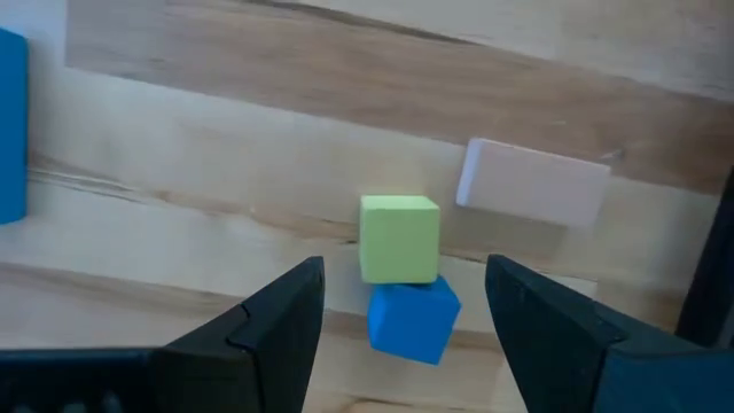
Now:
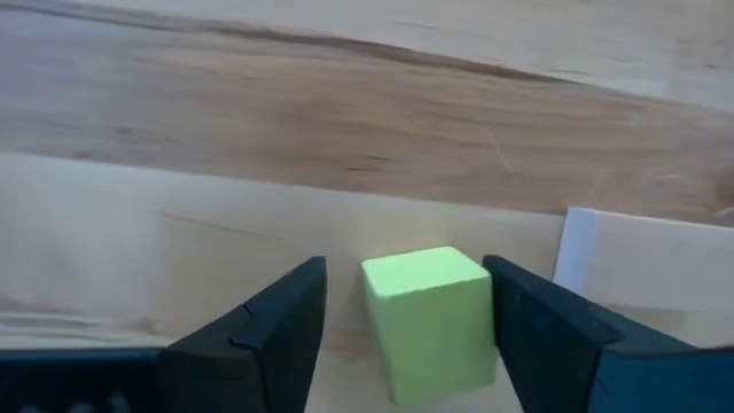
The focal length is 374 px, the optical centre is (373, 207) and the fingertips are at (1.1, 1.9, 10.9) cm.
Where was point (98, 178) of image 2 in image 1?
[137, 91]
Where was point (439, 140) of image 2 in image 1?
[371, 81]
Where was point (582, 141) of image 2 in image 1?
[484, 89]
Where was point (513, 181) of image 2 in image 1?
[427, 116]
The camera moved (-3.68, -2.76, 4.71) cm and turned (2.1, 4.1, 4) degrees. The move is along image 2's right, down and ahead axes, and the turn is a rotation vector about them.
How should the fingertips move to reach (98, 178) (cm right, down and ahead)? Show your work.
Match in image 1: (137, 91)
Lens distortion: small
Without the rotation = (137, 91) rotated by (-2.1, -4.1, -4) degrees = (93, 119)
Parallax in y = 119 - 178 = -59 px
Pixels from centre = 119 - 207 = -88 px
Depth = (focal length * move down - pixels from centre * move ahead) / parallax = (374 * (-2.76) - (-88) * 4.71) / (-59) = (-1032.24 - (-414.48)) / (-59) = -617.76 / (-59) = 10.5 cm
Right of the camera ≈ -7.9 cm
Down from the camera ≈ -0.8 cm
From the fingertips = (right, down, depth) - fingertips = (-7.9, -0.8, 10.5) - (1.1, 1.9, 10.9) = (-9.0, -2.7, -0.4) cm
Between the fingers? no
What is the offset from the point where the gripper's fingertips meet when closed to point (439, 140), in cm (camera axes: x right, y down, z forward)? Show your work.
Match in image 1: (371, 81)
Lens distortion: small
Without the rotation = (371, 81) rotated by (-2.1, -4.1, -4) degrees = (336, 97)
Parallax in x = 336 - 439 = -103 px
Pixels from centre = 336 - 373 = -37 px
Depth = (focal length * move right - pixels from centre * move ahead) / parallax = (374 * (-3.68) - (-37) * 4.71) / (-103) = (-1376.32 - (-174.27)) / (-103) = -1202.05 / (-103) = 11.7 cm
Right of the camera = (x - centre x) * depth / focal length = (439 - 373) * 11.7 / 374 = 2.1 cm
Down from the camera = (y - centre y) * depth / focal length = (140 - 207) * 11.7 / 374 = -2.1 cm
From the fingertips = (right, down, depth) - fingertips = (2.1, -2.1, 11.7) - (1.1, 1.9, 10.9) = (1.0, -4.0, 0.8) cm
Between the fingers? no
